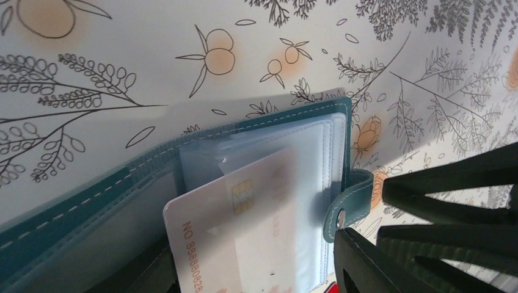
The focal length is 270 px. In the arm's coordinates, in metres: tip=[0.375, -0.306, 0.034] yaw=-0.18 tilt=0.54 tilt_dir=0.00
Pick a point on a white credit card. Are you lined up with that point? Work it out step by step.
White credit card: pixel (229, 220)
Going straight down, the gripper lands at: (258, 233)
Gap right in the picture ≈ -0.012 m
Gap up in the picture ≈ 0.012 m
Picture right, in the arm's axes = (cos(yaw), sin(yaw)) = (cos(-0.18), sin(-0.18)) = (0.984, -0.179)
Picture up, in the arm's axes = (-sin(yaw), cos(yaw)) = (0.179, 0.984)
Move = gap right × picture right + gap up × picture up = -0.012 × (0.984, -0.179) + 0.012 × (0.179, 0.984) = (-0.010, 0.014) m
Goal = tip + move = (0.375, -0.306) + (-0.010, 0.014) = (0.365, -0.292) m
Length of the move = √((-0.010)² + 0.014²) = 0.017 m
Lined up (within 0.02 m)? 0.017 < 0.02, so yes
